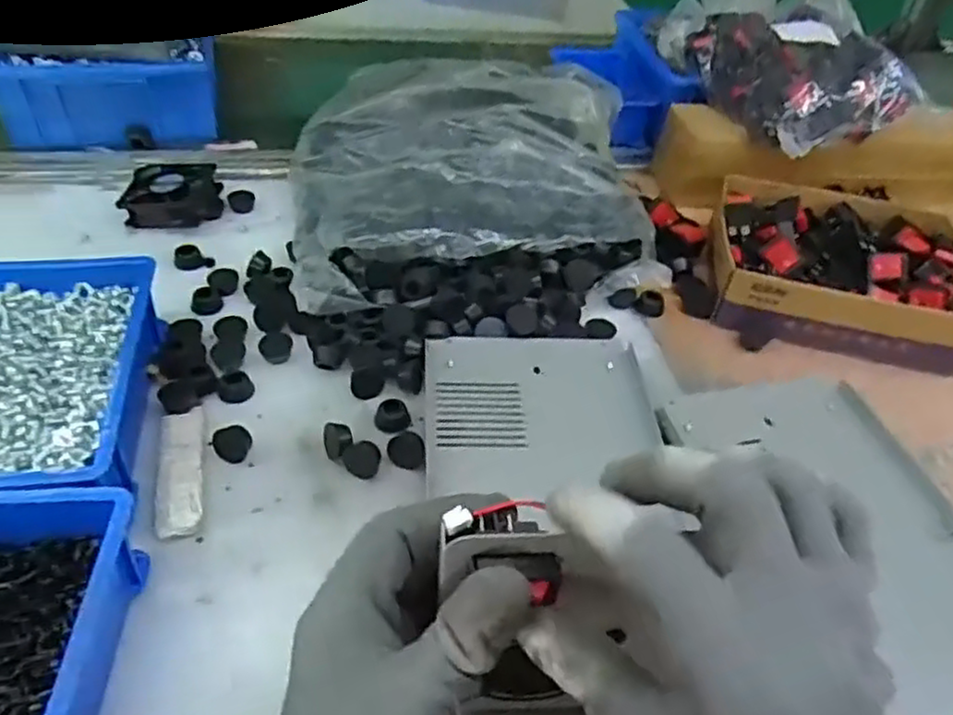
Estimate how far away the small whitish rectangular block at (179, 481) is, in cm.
46.5
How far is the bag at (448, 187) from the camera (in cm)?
67.5
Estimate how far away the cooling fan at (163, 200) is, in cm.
65.9
